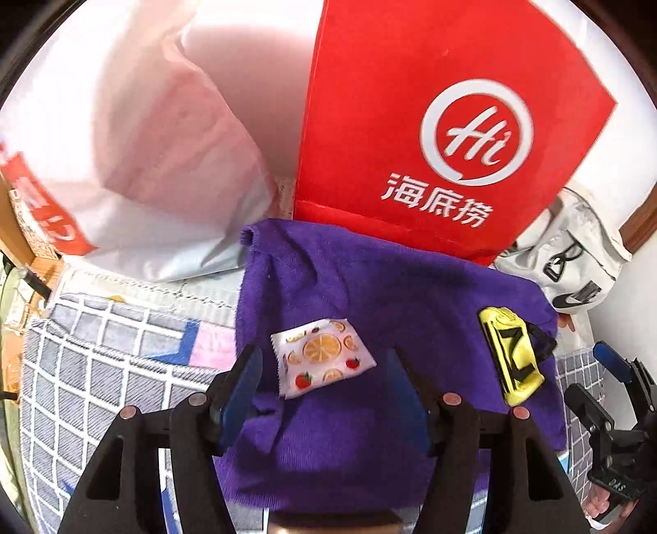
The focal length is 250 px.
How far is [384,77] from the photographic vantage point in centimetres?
10.2

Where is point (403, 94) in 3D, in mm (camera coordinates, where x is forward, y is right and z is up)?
(110, 45, 110)

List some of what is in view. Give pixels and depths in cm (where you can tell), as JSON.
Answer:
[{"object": "white round logo", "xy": [431, 123], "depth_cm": 12.2}, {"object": "grey-and-white checked bed cover", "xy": [95, 349]}, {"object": "white plastic bag", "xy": [136, 136], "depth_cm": 7.1}]

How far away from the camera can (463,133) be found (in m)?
0.12

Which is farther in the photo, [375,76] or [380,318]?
[380,318]

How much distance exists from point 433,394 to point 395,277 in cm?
15.9

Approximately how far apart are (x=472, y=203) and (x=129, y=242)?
9.75 inches

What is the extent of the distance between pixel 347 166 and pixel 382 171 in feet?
0.08

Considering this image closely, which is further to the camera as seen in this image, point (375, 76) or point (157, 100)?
point (375, 76)

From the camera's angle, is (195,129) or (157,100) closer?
(157,100)

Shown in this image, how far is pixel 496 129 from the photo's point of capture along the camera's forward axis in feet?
0.37

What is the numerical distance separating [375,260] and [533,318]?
8.36 inches

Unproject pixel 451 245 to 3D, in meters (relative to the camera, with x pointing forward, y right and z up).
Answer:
(0.218, 0.122, 0.038)

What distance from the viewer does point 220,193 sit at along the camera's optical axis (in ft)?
0.48

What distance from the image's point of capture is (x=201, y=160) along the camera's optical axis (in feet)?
0.39

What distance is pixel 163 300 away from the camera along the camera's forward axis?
0.608 ft

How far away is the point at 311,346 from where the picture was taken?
185 mm

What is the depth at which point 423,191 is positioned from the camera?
171 millimetres
